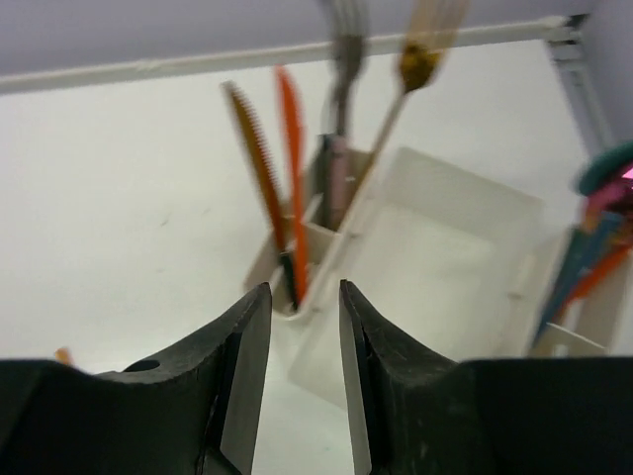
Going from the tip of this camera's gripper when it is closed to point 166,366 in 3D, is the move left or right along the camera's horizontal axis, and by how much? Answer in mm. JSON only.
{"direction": "left", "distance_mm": 23}

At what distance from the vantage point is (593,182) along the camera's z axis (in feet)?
0.751

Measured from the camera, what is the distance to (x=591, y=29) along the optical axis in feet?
1.545

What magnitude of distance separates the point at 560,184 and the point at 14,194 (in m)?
0.582

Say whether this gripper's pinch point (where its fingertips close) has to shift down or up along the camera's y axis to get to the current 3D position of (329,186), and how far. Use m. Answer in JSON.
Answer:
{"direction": "up", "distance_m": 0.056}

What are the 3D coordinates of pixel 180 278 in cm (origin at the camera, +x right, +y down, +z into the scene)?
(-13.5, 3.7, 38.3)

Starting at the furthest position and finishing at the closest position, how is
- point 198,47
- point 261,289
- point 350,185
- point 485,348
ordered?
point 198,47, point 485,348, point 350,185, point 261,289

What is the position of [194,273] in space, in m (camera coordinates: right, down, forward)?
(-0.122, 0.033, 0.384)

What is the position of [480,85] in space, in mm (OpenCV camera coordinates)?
(184, -176, 440)

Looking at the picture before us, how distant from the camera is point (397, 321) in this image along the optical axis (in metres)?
0.354

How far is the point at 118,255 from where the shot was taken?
0.394 meters

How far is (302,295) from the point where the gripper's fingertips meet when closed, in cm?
11.0

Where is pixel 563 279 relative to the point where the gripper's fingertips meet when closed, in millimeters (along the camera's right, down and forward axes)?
(159, 5, 94)

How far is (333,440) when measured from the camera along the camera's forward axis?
1.079 feet

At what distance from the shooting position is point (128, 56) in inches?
19.26

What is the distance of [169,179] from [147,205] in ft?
0.118

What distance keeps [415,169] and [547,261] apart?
0.404ft

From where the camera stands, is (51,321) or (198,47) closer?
(51,321)

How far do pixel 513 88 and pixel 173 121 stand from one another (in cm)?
38.8

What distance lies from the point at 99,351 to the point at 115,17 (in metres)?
0.363

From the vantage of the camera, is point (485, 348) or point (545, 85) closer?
point (485, 348)

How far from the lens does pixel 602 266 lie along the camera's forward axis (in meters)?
0.230

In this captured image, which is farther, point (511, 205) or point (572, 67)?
point (572, 67)

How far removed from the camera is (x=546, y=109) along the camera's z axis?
0.426 m

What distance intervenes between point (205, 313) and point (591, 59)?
52.8 cm

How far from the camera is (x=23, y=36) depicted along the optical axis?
449 millimetres

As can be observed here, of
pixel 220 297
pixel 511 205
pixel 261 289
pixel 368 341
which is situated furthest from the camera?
pixel 220 297
